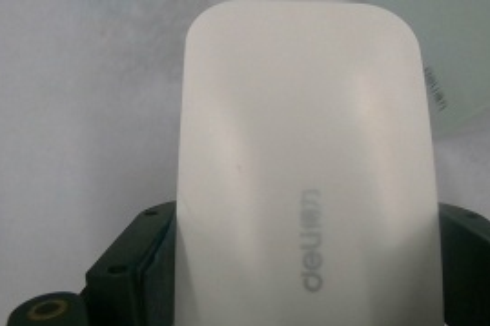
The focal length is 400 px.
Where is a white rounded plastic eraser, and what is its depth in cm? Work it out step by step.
Location: (310, 323)
Opposite edges: (177, 219), (436, 219)
Size in the image = 436 - 177 = 259 px
Real size: about 5.9 cm
Distance = focal length * real size / size in the image = 400 * 5.9 / 259 = 9.1 cm
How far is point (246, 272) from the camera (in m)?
0.087
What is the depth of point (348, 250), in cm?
8.7
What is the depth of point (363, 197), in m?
0.088
